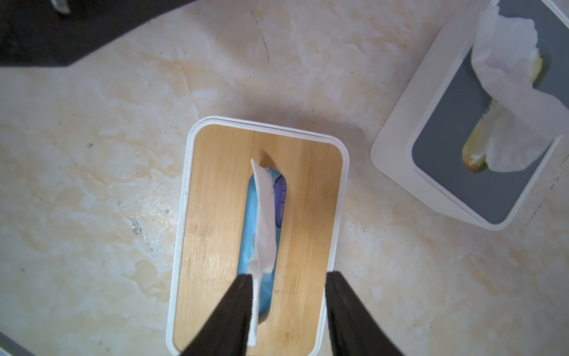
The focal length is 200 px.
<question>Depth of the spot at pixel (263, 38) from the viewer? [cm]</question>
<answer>20.0 cm</answer>
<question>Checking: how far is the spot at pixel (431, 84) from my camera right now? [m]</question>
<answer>0.178 m</answer>
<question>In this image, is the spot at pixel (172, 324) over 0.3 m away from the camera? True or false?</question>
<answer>false</answer>
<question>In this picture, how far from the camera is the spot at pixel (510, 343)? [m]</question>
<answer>0.265 m</answer>
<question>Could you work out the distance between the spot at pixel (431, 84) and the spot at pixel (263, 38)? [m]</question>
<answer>0.163 m</answer>
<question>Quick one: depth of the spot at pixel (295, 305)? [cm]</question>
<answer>16.3 cm</answer>
